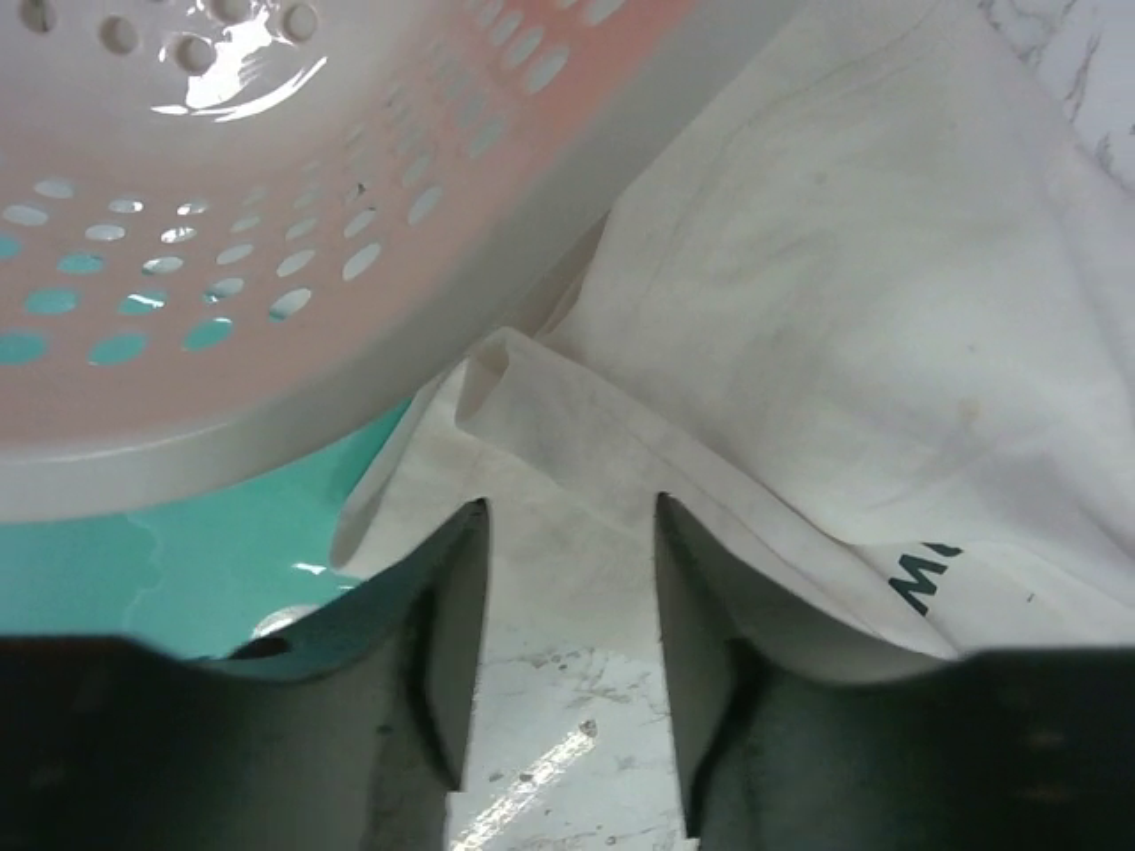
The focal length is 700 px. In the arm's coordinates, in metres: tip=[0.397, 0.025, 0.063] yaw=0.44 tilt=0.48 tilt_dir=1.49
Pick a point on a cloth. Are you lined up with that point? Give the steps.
Cloth: at (845, 332)
Where the gripper would land: (533, 433)
Offset right in the image ~ 0.095 m
Offset up in the image ~ 0.017 m
Image right, in the arm's axes = (cos(yaw), sin(yaw)) = (cos(0.44), sin(0.44)) = (0.905, 0.426)
Image up, in the arm's axes = (-sin(yaw), cos(yaw)) = (-0.426, 0.905)
Move = offset right * image right + offset up * image up = 0.095 * (0.905, 0.426) + 0.017 * (-0.426, 0.905) = (0.079, 0.056) m
Goal = tip + move = (0.397, 0.025) + (0.079, 0.056) = (0.476, 0.081) m
Distance to move = sqrt(0.079**2 + 0.056**2) = 0.097 m
Lined up (within 0.02 m)? 0.097 >= 0.02, so no
